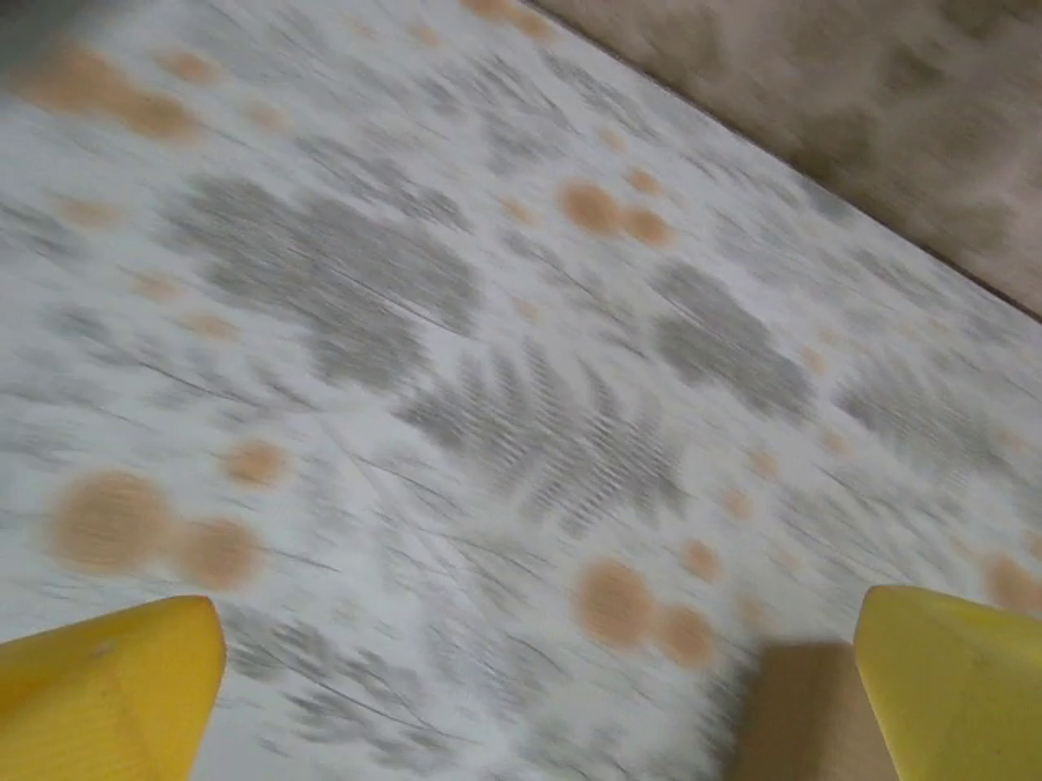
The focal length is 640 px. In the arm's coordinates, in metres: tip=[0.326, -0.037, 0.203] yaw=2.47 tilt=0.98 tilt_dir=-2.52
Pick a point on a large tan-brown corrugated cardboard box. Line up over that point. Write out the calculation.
Large tan-brown corrugated cardboard box: pixel (808, 728)
Going straight down, the gripper lands at: (356, 683)
Offset right in the picture: about 0.184 m
Offset up in the picture: about -0.018 m
Picture right, in the arm's axes = (cos(yaw), sin(yaw)) = (cos(2.47), sin(2.47)) = (-0.783, 0.622)
Picture up, in the arm's axes = (-sin(yaw), cos(yaw)) = (-0.622, -0.783)
Move = offset right * picture right + offset up * picture up = 0.184 * (-0.783, 0.622) + (-0.018) * (-0.622, -0.783) = (-0.133, 0.129) m
New position = tip + move = (0.326, -0.037) + (-0.133, 0.129) = (0.193, 0.092) m
Length of the move = sqrt((-0.133)^2 + 0.129^2) = 0.185 m
Lined up already (within 0.02 m)? 0.185 >= 0.02, so no
